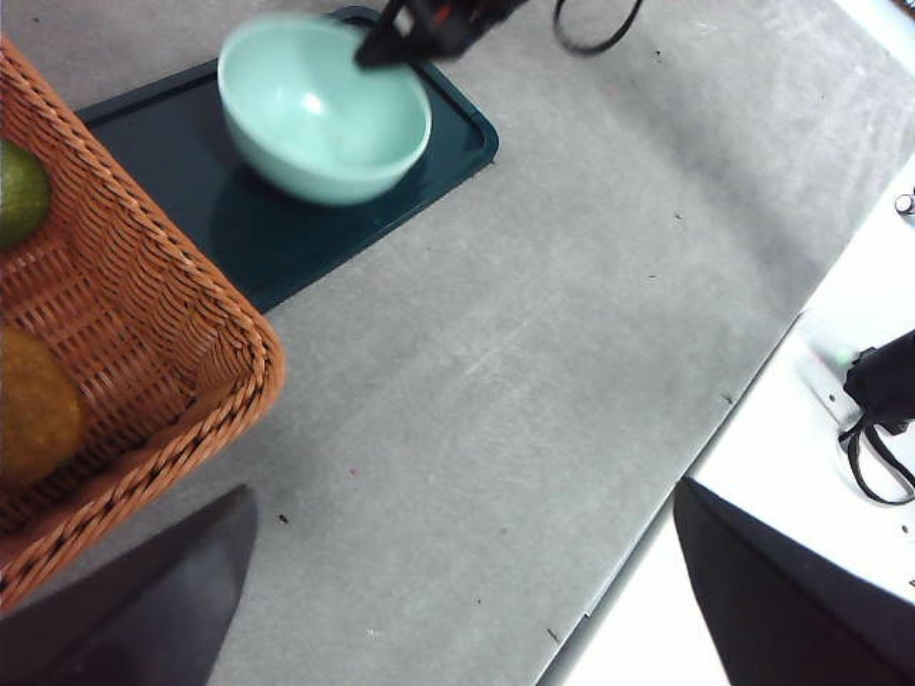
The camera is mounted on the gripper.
Q: lateral offset of the fruit near 23,179 from the end effector's fingertips. I need it in millimeters.
Left by 211 millimetres
Q: lateral offset of the tray near 275,243 from the end effector's fingertips. I need it in millimeters.
Left by 119 millimetres
Q: lateral offset of the bowl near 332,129 from the end effector's fingertips. I need it in millimeters.
Left by 93 millimetres
If I'm looking through this camera, how far away is the fruit near 23,179? I need it in millimeters.
Roughly 307 millimetres
